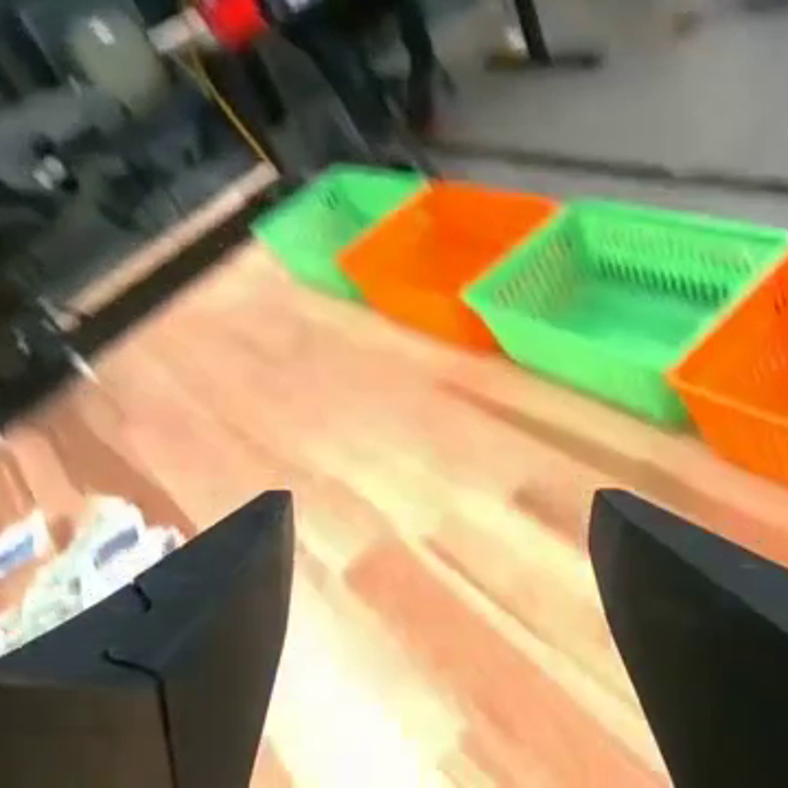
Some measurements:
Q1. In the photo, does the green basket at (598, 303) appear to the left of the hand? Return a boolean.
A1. false

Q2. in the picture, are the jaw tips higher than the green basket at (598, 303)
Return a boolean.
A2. false

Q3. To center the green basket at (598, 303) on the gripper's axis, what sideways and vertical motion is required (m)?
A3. 0.130 to the right, 0.054 down

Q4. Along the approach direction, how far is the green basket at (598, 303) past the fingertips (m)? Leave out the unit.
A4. 0.366

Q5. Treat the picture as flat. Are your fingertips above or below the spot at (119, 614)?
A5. above

